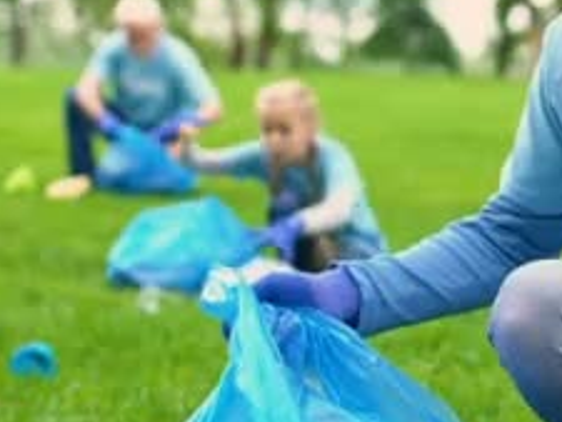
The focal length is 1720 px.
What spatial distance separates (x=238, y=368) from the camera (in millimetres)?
2440

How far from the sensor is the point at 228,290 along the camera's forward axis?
2.61 metres

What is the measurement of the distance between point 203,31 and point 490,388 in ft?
173

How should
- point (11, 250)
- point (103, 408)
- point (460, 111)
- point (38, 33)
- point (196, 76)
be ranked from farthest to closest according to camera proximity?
1. point (38, 33)
2. point (460, 111)
3. point (196, 76)
4. point (11, 250)
5. point (103, 408)

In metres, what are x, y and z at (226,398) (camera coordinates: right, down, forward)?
(-0.08, 0.27, 2.48)

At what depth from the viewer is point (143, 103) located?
1030 centimetres

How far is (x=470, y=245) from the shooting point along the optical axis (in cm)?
290

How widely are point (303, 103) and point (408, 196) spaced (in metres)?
3.89

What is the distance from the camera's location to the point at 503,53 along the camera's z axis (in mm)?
45554

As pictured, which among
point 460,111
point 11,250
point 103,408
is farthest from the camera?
point 460,111

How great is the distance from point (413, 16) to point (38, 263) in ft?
151

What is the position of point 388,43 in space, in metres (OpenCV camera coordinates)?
(3.34, -5.20, 53.09)

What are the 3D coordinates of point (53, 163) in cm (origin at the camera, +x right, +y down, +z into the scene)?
(-166, -35, 1261)

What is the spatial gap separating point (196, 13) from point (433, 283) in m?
54.6

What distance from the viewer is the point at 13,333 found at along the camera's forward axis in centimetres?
521

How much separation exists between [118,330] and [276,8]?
4181 cm

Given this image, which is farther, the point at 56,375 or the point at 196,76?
the point at 196,76

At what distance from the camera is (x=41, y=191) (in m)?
10.8

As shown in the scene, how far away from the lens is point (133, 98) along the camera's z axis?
10.3m

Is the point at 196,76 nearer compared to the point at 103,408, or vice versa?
the point at 103,408

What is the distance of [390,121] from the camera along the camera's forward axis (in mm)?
16999

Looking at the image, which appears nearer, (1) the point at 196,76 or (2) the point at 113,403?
(2) the point at 113,403

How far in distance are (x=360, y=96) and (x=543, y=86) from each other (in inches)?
708
